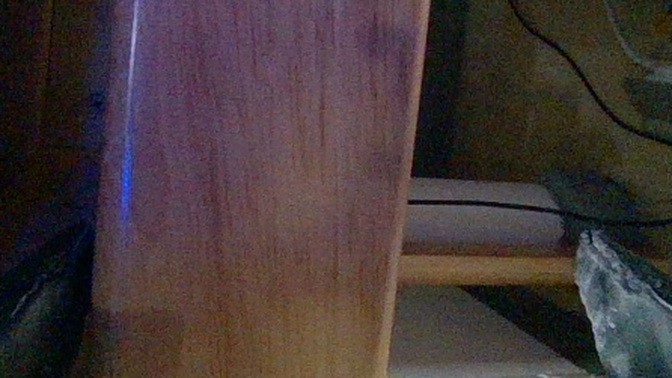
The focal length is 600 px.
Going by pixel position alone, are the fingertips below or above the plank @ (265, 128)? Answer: Below.
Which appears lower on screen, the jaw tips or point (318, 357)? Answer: Point (318, 357).
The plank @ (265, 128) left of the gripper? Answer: Yes.
